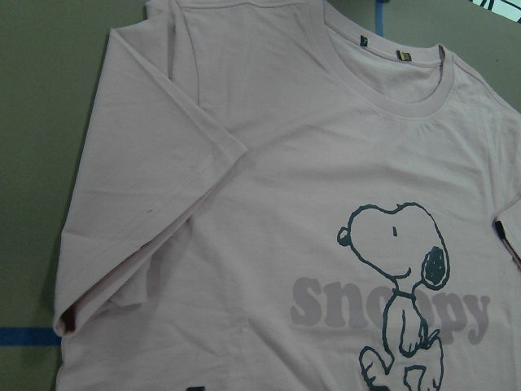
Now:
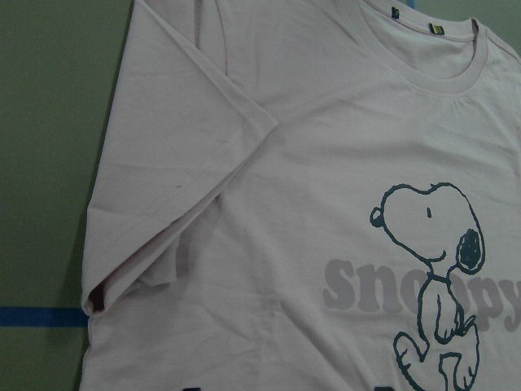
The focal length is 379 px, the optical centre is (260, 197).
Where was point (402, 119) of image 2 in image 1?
[369, 142]
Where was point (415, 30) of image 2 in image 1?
[383, 57]
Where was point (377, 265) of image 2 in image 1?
[343, 282]
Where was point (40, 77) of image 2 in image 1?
[19, 109]
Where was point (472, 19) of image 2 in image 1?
[439, 45]
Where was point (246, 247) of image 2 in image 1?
[215, 267]
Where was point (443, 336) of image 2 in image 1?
[407, 349]
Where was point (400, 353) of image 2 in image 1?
[366, 367]
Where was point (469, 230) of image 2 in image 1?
[434, 247]
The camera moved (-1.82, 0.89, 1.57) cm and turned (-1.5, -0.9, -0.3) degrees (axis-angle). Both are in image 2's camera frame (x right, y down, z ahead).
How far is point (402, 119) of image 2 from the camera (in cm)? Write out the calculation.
Match in image 1: (369, 142)
Lens distortion: small
With the camera's turn undone = (369, 142) rotated by (1.5, 0.9, 0.3) degrees = (376, 132)
Parallax in x = 376 − 402 = -26 px
Pixels from centre = 376 − 260 = 116 px
Depth = (focal length × move right − pixels from centre × move ahead) / parallax = (379 × (-1.82) − 116 × 1.57) / (-26) = (-689.78 − 182.12) / (-26) = -871.9 / (-26) = 33.5 cm
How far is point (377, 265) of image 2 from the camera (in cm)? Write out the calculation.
Match in image 1: (343, 282)
Lens distortion: small
With the camera's turn undone = (343, 282) rotated by (1.5, 0.9, 0.3) degrees = (348, 272)
Parallax in x = 348 − 377 = -29 px
Pixels from centre = 348 − 260 = 88 px
Depth = (focal length × move right − pixels from centre × move ahead) / parallax = (379 × (-1.82) − 88 × 1.57) / (-29) = (-689.78 − 138.16) / (-29) = -827.94 / (-29) = 28.5 cm
